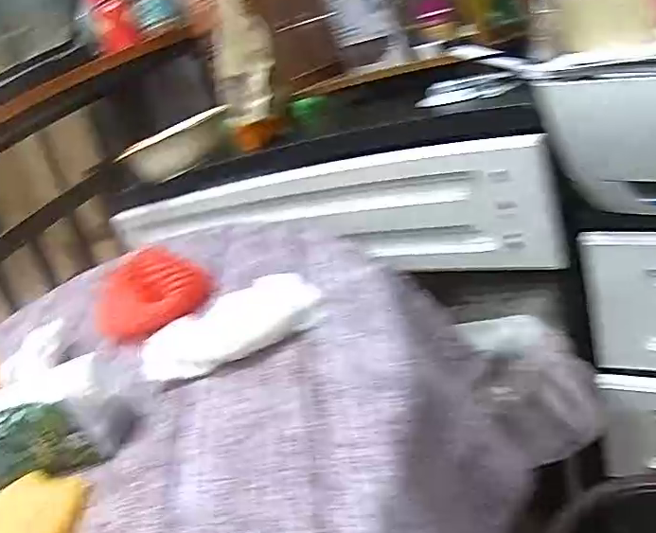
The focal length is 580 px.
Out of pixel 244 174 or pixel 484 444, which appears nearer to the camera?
pixel 484 444

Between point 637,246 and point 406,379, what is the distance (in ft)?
1.229

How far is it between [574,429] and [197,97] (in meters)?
1.142

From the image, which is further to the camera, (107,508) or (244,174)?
(244,174)

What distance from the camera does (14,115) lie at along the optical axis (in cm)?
89.8

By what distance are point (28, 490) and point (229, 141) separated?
2.338ft

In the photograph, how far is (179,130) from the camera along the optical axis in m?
0.853

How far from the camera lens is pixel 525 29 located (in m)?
0.771

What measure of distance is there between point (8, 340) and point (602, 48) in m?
0.709

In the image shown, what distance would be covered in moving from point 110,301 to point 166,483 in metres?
0.223

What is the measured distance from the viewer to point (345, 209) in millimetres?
709

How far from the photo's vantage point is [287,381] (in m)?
0.296

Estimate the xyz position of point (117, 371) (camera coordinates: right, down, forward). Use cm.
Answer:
(-15.5, 6.8, 40.0)

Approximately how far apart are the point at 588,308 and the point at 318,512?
486mm

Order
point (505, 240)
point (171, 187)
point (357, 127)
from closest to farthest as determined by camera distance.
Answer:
point (505, 240) < point (357, 127) < point (171, 187)

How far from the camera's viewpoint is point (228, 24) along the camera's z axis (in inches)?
28.77

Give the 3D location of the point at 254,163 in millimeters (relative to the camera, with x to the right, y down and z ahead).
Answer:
(-103, -140, 781)

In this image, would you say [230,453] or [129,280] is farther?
[129,280]

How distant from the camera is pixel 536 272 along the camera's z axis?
0.644 meters

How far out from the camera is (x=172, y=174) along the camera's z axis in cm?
89.8

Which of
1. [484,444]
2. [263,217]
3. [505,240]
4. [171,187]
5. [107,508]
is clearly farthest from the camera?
[171,187]

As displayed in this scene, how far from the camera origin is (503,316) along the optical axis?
0.700m

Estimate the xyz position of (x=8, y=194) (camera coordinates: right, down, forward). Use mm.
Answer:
(-903, -240, 1458)
